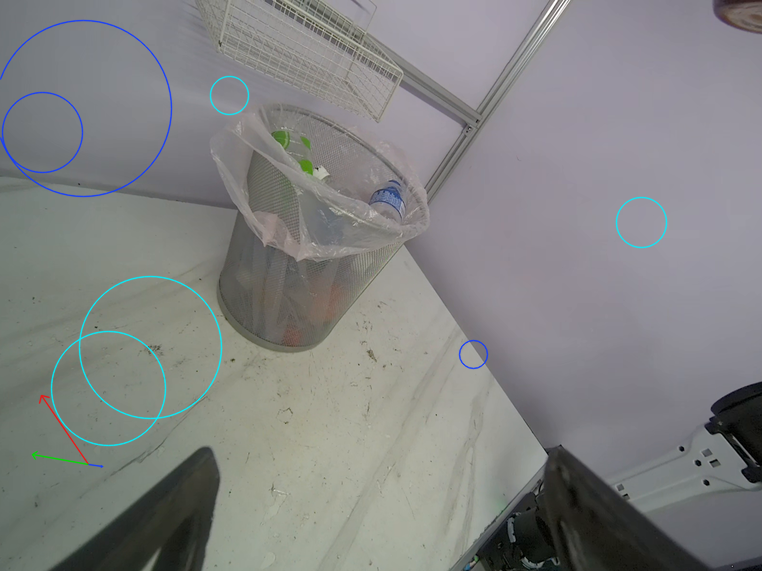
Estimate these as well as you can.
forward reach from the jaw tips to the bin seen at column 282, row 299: 13 inches.
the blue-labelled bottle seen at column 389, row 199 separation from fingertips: 15 inches.
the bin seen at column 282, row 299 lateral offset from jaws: Left: 5 inches.
